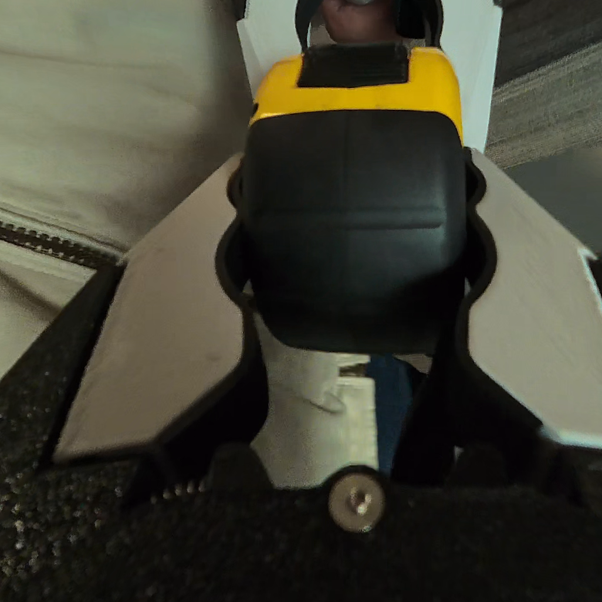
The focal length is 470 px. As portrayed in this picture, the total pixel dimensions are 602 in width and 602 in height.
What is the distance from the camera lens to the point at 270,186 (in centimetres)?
9.6

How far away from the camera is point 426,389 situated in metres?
0.101

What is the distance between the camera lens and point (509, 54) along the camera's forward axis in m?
1.162

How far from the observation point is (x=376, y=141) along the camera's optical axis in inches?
3.55

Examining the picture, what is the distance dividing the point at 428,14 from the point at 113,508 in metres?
0.163

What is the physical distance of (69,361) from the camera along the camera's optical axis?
8.0 centimetres

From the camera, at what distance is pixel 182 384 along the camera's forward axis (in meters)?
0.075

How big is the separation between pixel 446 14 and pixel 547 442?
0.137 meters

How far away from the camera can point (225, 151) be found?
9.84 inches

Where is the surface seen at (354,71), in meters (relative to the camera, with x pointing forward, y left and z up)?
(0.096, -0.012, 0.051)

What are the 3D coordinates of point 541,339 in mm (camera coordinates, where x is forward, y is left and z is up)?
(73, -38, -6)

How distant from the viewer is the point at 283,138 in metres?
0.095

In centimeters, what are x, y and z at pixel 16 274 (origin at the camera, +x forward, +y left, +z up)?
(17.1, 9.2, 1.1)

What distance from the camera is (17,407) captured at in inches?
2.97
